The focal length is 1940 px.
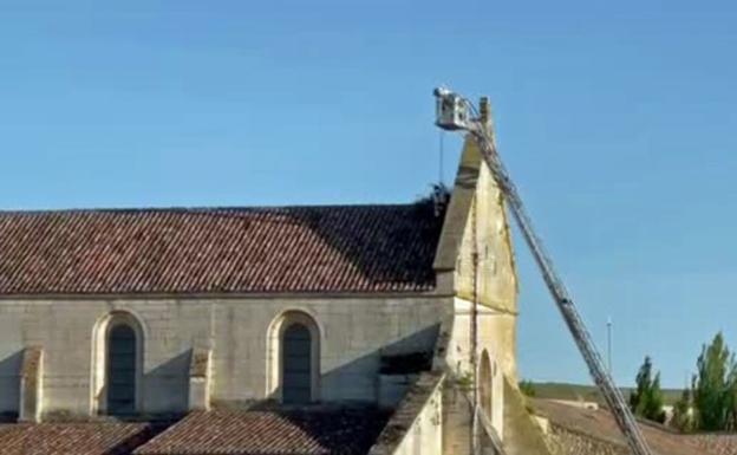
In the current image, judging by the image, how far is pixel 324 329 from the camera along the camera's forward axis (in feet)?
185

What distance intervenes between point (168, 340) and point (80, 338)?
2694mm

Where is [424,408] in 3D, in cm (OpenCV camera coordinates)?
(152, 490, 5266)

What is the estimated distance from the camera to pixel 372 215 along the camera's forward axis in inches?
2338

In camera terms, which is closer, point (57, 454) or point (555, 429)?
point (57, 454)

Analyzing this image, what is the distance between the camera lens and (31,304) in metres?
57.8

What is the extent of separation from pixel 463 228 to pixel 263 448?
30.4 feet

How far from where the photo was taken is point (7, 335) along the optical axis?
190ft

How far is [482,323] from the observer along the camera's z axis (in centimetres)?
5878

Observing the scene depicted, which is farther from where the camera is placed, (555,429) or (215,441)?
(555,429)

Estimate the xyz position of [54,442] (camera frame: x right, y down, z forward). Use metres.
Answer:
(-8.92, 6.12, 55.25)

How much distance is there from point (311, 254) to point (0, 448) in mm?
10619

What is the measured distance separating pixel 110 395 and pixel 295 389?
563 centimetres

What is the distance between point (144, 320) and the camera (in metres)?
57.3

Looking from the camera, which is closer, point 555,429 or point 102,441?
point 102,441

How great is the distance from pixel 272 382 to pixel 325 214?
611 cm

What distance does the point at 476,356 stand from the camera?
57188 millimetres

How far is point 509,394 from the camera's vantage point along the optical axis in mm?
61938

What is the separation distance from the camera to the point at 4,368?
58.2m

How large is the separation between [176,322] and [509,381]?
11700 millimetres

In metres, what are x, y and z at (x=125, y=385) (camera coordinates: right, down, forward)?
(-7.20, 4.70, 57.62)
